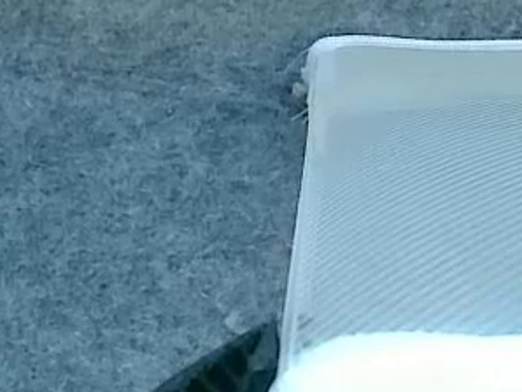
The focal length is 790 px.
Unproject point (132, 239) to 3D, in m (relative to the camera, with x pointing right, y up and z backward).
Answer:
(-0.048, -0.016, -0.296)

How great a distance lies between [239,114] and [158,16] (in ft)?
0.17

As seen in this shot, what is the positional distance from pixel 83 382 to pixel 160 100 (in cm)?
10.9

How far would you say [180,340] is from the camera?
28.3 centimetres

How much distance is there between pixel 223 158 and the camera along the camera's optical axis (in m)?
0.30

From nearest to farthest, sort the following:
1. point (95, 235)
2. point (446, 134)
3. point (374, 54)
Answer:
1. point (446, 134)
2. point (374, 54)
3. point (95, 235)

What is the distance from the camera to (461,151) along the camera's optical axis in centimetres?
25.1

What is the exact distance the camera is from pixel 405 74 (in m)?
0.27

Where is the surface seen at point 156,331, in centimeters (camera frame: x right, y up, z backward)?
(-3.8, -4.9, -28.6)

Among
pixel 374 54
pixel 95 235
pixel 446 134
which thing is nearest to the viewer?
pixel 446 134

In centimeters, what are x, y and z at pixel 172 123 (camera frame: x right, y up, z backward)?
(-3.3, 2.8, -30.4)

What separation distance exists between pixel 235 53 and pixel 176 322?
104 millimetres

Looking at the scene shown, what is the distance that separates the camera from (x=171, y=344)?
284 millimetres

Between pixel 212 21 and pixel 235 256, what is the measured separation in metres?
0.09

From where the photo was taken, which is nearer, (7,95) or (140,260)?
(140,260)

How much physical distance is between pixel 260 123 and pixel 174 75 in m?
0.04

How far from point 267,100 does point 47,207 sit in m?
0.09

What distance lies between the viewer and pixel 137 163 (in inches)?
11.92

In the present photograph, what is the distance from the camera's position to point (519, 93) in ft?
0.86

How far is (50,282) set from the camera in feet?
0.98

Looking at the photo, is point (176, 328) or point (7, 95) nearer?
point (176, 328)

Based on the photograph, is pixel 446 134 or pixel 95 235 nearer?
pixel 446 134

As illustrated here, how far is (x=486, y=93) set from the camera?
0.26 metres
